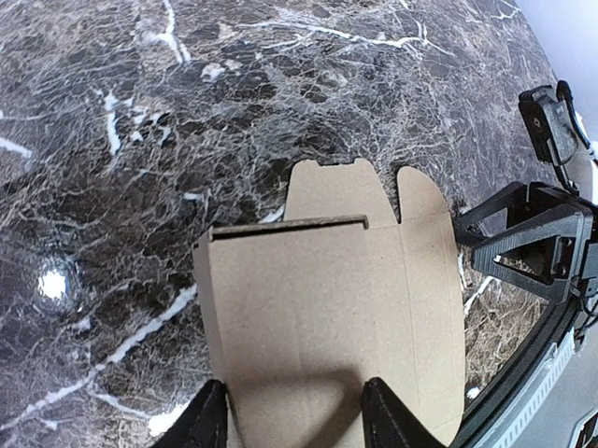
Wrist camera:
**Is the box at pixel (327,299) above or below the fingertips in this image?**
The box at pixel (327,299) appears above the fingertips in the image.

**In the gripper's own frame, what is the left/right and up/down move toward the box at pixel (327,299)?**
It's 0.008 m to the right and 0.029 m up in the gripper's frame.

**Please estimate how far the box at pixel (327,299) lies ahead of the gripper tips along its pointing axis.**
0.014 m along the approach axis.

